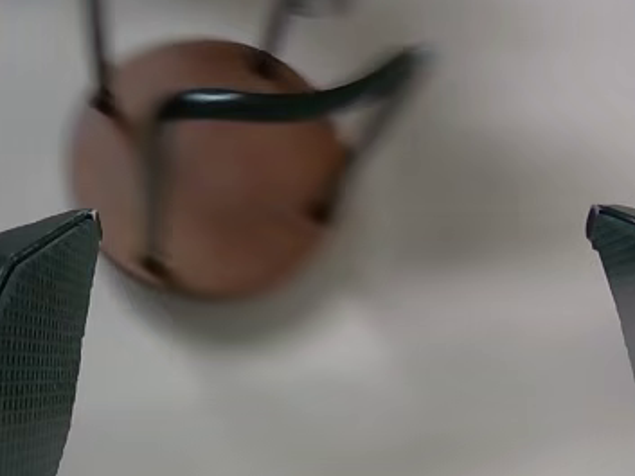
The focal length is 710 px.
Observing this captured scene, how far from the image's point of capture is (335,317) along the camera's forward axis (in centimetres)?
27.7

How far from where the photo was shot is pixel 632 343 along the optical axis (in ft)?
0.31

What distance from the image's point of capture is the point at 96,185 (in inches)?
10.34

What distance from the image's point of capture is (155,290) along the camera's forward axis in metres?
0.27

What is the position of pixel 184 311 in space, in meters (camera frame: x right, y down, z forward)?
(-0.050, 0.027, 0.266)

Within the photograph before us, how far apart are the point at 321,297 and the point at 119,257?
0.08 metres

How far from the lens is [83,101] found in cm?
28.6

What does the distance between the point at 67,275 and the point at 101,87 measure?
198mm

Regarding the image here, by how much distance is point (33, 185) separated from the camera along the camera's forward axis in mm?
272

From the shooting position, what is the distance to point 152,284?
25.9 centimetres

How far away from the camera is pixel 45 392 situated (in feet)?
0.26

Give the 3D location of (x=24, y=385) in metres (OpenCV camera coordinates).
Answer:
(-0.031, 0.015, 0.074)

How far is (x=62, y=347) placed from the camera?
8.7 centimetres

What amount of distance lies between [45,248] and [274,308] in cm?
19.4

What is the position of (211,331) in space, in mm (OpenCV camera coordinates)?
(-40, 34, 267)
